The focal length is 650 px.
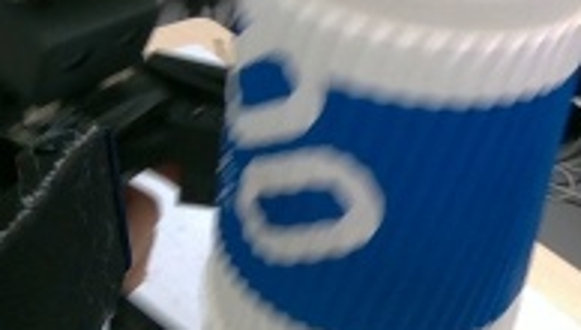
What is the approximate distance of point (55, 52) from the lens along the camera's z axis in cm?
16.9

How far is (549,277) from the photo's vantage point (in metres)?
0.558

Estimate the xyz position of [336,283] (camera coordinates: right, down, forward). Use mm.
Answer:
(9, 22, 118)

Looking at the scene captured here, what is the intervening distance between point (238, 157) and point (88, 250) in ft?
0.126

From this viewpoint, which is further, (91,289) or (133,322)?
(133,322)

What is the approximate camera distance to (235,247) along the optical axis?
13.4cm

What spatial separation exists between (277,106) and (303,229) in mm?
23

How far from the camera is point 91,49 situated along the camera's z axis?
0.180 m

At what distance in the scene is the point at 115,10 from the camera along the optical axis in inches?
6.97

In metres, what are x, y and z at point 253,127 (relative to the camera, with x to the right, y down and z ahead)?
(-0.006, -0.007, 0.116)

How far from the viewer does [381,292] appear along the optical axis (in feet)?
0.381

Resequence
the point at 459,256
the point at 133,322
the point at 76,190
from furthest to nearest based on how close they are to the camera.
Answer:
the point at 133,322
the point at 459,256
the point at 76,190

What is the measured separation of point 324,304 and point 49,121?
4.32 inches

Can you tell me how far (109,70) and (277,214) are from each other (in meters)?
0.100

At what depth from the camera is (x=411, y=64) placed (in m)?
0.096

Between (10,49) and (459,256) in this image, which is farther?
(10,49)

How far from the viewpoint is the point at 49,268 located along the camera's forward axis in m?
0.082

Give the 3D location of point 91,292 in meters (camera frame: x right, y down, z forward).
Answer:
(-0.029, 0.018, 0.095)

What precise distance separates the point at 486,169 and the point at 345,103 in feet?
0.085

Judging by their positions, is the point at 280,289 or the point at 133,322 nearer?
the point at 280,289

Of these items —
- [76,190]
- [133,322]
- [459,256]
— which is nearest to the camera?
[76,190]

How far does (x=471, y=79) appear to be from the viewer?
9.6cm
